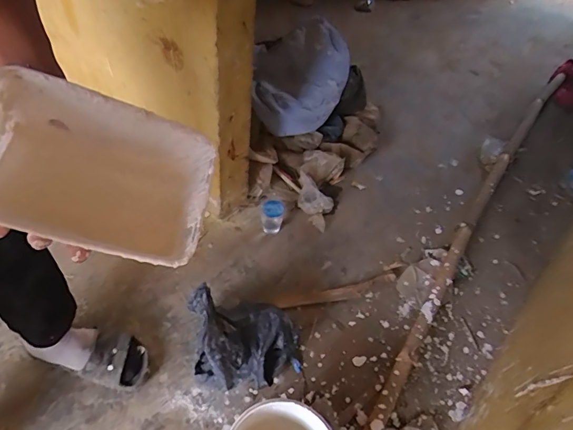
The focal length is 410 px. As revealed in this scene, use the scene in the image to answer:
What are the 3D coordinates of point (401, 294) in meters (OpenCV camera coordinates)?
(0.284, 0.197, 1.019)

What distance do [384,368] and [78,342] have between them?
645 mm

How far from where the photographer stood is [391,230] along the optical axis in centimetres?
117.2

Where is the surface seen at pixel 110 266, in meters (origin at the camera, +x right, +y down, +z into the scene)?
(-0.451, 0.133, 1.033)

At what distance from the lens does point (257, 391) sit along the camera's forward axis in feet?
2.755

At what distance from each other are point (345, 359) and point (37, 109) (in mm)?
784

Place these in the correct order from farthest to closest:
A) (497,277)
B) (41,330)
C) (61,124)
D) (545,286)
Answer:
1. (497,277)
2. (545,286)
3. (41,330)
4. (61,124)

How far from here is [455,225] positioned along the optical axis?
1.156 metres

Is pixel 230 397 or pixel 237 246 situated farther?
pixel 237 246

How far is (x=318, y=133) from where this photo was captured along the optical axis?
1.229 m

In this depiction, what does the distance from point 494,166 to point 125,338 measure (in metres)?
1.183

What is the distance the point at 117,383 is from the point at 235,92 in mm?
635

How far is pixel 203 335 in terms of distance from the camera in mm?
715

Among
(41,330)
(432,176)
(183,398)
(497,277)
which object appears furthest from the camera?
(432,176)

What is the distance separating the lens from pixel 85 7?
35.54 inches

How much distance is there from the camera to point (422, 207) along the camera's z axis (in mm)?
1251

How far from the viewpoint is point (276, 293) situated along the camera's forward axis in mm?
994

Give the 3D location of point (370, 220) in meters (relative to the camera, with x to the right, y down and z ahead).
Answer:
(0.245, 0.015, 1.199)

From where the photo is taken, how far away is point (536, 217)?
4.058 feet

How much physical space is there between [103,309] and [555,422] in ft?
2.779

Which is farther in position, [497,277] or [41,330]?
[497,277]

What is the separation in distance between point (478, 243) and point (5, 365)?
1.210 meters
